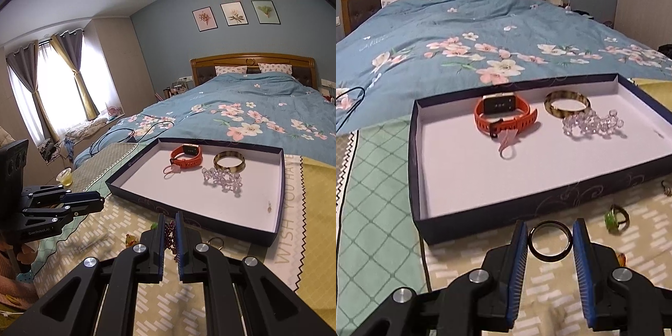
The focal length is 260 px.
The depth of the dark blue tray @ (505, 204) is 178 mm.
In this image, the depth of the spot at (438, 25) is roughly 992 mm.
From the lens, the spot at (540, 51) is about 818 mm away.
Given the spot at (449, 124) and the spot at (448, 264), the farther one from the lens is the spot at (449, 124).
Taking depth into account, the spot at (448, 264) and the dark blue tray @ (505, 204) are 62 mm apart.
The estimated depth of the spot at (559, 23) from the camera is 1121 mm.
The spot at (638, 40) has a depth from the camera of 1957 mm.
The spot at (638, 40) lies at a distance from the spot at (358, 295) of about 2614 mm.
